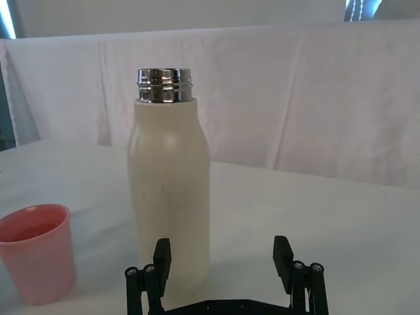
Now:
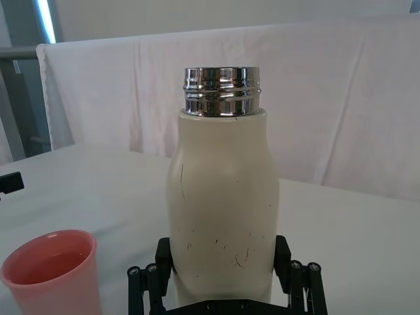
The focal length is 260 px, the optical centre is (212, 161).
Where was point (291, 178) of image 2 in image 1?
[247, 164]
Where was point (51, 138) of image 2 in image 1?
[16, 135]
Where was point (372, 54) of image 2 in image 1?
[308, 55]
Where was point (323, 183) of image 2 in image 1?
[275, 168]
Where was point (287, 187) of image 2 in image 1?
[243, 171]
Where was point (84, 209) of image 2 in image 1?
[56, 196]
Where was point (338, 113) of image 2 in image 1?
[284, 106]
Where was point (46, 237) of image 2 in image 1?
[26, 210]
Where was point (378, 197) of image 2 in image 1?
[318, 177]
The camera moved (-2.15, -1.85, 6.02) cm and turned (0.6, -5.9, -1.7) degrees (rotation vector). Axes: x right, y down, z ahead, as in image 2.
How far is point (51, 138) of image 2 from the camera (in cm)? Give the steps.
Match in image 1: (16, 135)
Lens distortion: small
Without the rotation = (16, 135) rotated by (-0.6, 5.9, 1.7) degrees = (56, 134)
Parallax in x = 56 - 51 = 5 px, too small to triangulate
Estimated depth ~ 90.4 cm
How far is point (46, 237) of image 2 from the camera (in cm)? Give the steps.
Match in image 1: (26, 210)
Lens distortion: small
Without the rotation = (26, 210) rotated by (-0.6, 5.9, 1.7) degrees = (62, 205)
Parallax in y = 205 - 237 = -32 px
Pixels from centre = 205 - 161 = 44 px
Depth = (focal length * move down - pixels from centre * move ahead) / parallax = (260 * (-1.85) - 44 * 6.02) / (-32) = (-481 - 264.88) / (-32) = -745.88 / (-32) = 23.3 cm
